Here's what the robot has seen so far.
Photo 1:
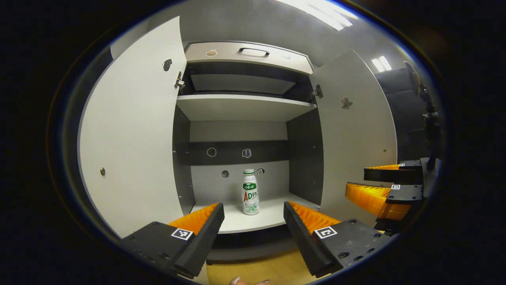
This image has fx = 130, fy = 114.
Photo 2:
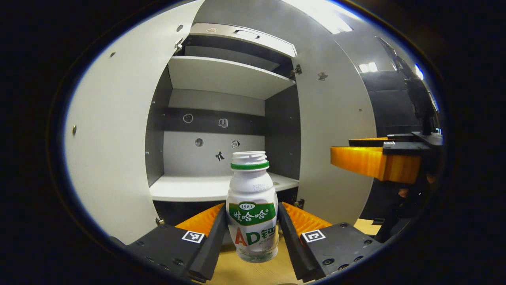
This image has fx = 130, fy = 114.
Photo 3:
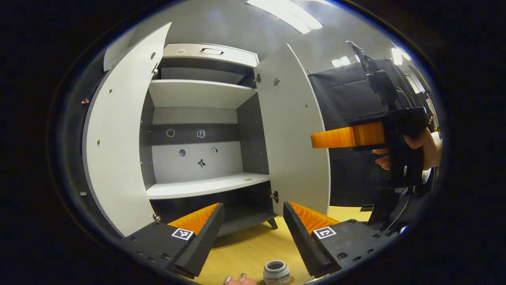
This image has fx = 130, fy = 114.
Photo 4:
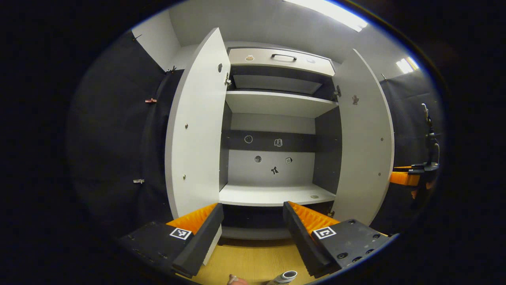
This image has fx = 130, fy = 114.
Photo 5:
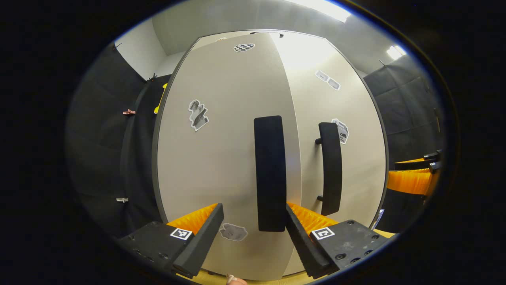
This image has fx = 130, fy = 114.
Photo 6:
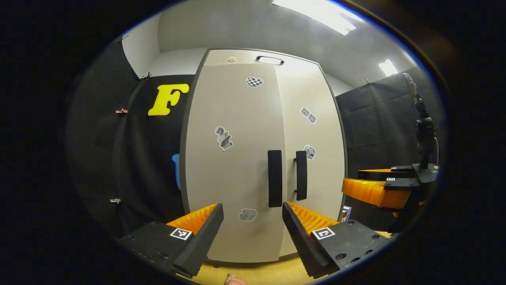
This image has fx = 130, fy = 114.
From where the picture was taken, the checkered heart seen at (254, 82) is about 358 millimeters away.
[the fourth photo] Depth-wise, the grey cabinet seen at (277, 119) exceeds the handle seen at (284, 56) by 252 millimeters.
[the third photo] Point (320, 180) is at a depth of 323 millimeters.
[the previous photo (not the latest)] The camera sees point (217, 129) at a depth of 185 millimeters.
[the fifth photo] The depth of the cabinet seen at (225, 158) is 175 millimeters.
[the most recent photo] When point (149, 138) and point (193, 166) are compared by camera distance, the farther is point (149, 138).
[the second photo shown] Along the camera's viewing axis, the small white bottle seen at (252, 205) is 105 millimeters out.
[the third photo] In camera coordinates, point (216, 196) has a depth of 634 millimeters.
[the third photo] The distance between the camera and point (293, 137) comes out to 413 millimeters.
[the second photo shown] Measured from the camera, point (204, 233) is 69 millimeters away.
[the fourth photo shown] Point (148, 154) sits 781 millimeters from the camera.
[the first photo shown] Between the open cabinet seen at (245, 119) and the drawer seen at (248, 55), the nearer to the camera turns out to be the drawer.
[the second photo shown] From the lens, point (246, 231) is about 102 millimeters away.
